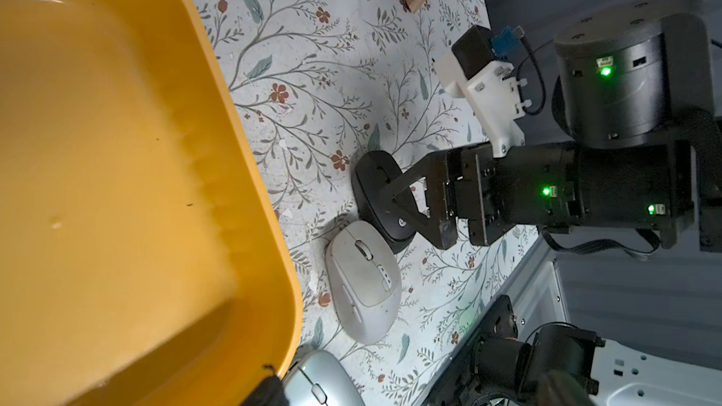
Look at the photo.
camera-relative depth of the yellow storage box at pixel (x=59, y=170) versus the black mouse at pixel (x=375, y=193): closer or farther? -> closer
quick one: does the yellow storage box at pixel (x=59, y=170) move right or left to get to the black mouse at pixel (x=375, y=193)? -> right
